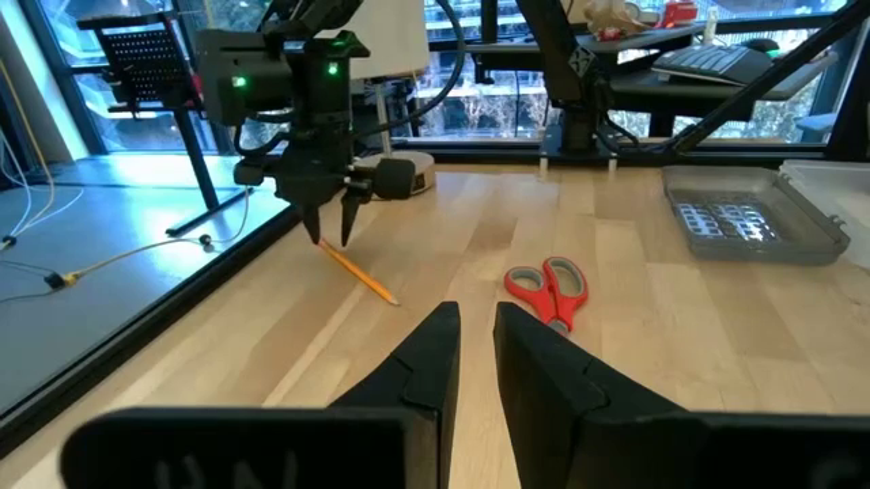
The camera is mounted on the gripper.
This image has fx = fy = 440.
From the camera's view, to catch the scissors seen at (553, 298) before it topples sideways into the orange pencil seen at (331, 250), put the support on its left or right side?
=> left
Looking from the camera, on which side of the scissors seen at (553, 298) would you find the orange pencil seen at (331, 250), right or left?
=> left
